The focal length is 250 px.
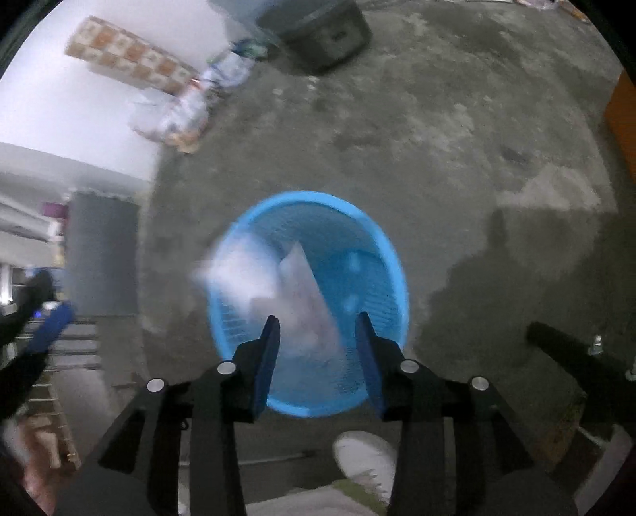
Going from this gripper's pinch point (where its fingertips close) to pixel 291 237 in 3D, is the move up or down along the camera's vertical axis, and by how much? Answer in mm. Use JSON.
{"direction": "up", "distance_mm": 70}

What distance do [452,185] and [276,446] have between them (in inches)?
27.87

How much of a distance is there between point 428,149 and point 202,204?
62.7 cm

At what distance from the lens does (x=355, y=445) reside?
1.161 feet

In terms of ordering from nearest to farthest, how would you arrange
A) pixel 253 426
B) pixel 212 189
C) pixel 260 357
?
1. pixel 260 357
2. pixel 253 426
3. pixel 212 189

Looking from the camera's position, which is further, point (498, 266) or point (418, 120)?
point (418, 120)

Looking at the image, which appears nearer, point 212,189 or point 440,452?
point 440,452

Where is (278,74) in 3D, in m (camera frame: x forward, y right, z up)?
(0.585, -0.114, 0.577)

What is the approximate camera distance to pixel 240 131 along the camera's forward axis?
24.68 inches

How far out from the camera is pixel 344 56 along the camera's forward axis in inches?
17.87

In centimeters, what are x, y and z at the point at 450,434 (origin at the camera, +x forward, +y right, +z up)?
(31.5, 24.8, -31.9)

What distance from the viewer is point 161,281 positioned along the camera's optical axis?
2.571 feet

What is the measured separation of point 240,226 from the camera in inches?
10.99

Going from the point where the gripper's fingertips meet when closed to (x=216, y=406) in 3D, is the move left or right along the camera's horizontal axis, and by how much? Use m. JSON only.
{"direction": "left", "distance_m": 0.029}

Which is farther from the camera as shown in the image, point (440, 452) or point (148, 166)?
point (148, 166)

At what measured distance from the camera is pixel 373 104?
43.1cm

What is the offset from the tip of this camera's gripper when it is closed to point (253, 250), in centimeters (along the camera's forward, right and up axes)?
(18.0, -8.2, 5.2)

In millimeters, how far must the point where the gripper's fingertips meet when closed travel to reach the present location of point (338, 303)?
281

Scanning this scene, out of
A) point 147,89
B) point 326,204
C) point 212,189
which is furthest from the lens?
point 147,89

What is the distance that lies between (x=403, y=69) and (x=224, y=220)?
589 mm

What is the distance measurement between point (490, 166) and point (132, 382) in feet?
5.702

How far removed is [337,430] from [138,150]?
1.347 m

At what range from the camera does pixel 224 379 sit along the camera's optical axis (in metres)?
0.068

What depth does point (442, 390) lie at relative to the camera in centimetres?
6.1

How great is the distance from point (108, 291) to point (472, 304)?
48.59 inches

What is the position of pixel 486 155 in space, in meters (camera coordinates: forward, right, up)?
(0.320, 0.297, 0.186)

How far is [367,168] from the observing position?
0.429m
